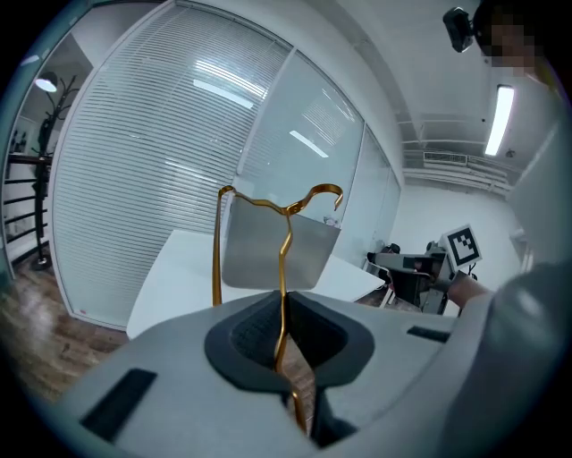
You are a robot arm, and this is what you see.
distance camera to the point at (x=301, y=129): 834 millimeters
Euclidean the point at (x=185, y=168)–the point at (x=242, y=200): 512 millimeters
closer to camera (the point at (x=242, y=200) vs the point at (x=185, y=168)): the point at (x=242, y=200)
